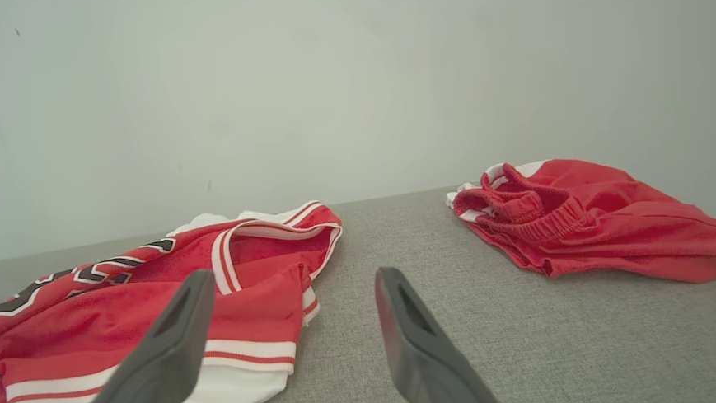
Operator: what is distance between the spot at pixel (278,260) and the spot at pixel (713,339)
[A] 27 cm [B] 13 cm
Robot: [A]
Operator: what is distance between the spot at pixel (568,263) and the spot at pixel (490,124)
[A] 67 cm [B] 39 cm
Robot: [B]
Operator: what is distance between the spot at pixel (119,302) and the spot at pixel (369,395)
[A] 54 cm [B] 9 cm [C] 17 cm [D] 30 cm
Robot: [C]
